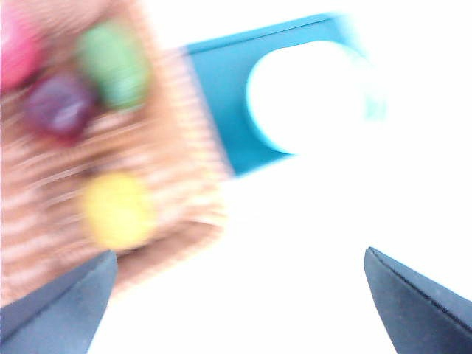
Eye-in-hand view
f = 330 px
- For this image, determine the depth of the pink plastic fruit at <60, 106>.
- About 265 mm.
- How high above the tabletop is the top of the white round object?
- About 51 mm.
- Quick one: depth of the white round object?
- About 384 mm.
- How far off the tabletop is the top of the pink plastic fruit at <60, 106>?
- About 71 mm.
